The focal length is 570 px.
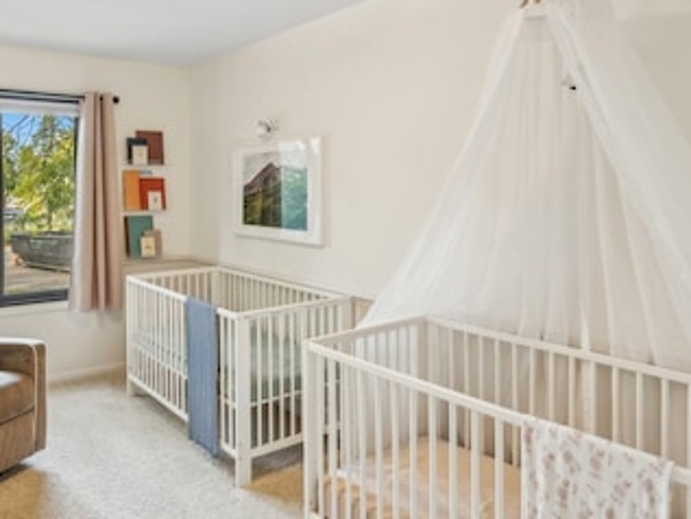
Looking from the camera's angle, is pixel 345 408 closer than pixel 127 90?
Yes

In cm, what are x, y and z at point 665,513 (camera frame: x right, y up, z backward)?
(67, -54, -153)

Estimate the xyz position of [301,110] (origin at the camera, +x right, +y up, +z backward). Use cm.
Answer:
(-29, 93, -344)

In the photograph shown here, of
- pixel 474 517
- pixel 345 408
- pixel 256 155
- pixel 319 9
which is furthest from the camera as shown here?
pixel 256 155

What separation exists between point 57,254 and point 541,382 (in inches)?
130

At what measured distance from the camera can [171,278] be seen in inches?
157

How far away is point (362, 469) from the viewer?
2.26 m

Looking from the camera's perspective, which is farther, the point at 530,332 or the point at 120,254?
the point at 120,254

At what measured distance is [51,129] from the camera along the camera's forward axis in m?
3.83

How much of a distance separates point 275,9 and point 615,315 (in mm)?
2173

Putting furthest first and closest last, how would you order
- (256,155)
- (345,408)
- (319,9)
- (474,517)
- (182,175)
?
(182,175)
(256,155)
(319,9)
(345,408)
(474,517)

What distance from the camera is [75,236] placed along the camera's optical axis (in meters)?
3.80

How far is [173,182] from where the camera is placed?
4380 millimetres

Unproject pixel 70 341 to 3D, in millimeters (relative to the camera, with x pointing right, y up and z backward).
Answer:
(-2017, -601, -3954)

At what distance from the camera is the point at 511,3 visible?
2418 mm

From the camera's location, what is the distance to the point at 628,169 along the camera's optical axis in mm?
1743

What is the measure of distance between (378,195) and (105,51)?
226cm

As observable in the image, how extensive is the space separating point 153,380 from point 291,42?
7.56 ft

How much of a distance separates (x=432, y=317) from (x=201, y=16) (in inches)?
79.9

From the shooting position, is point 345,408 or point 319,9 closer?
point 345,408

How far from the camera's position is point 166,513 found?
253 centimetres

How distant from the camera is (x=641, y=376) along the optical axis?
87.8 inches

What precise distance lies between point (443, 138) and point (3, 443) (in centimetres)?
251
